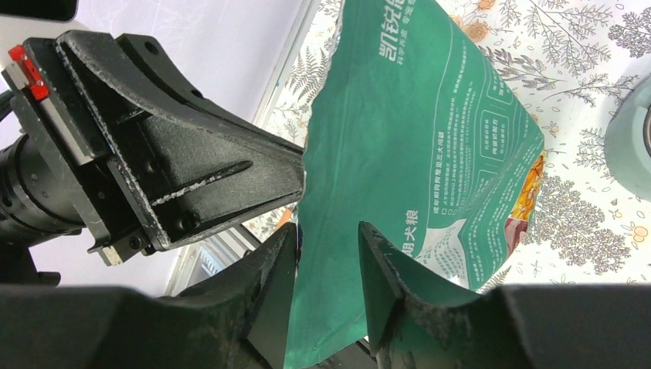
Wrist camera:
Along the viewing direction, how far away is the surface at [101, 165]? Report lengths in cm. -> 15.0 centimeters
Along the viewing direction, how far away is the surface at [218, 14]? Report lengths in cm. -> 57.2 centimeters
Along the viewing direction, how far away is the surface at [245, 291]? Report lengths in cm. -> 7.6 centimeters
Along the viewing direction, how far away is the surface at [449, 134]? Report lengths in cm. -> 20.2 centimeters
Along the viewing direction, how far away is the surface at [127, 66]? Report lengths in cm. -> 14.6 centimeters
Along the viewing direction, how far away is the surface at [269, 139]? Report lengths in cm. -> 15.4 centimeters
